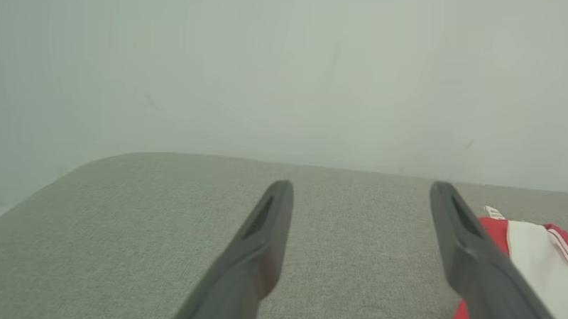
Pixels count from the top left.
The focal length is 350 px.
Query: Checking: how far is the spot at pixel column 471, row 48 from my camera right now, in cm?
Result: 53.3 cm
Query: Estimate the distance that separates the spot at pixel column 192, row 68 and the spot at pixel column 179, row 12. (in cm)
Result: 8.8 cm
Query: I need to know: is the spot at pixel column 442, row 32 nearer the camera than the spot at pixel column 192, row 68 is?
Result: Yes
Query: What is the depth value of the spot at pixel column 179, row 12, in cm?
Result: 59.8 cm
Query: How far is the spot at pixel column 385, row 298 from the spot at pixel column 442, row 32, in cm?
Result: 46.5 cm
Query: what's the gap in depth from the spot at pixel column 69, row 248 to the spot at pixel column 517, row 117
(in cm)
Result: 24.0 cm
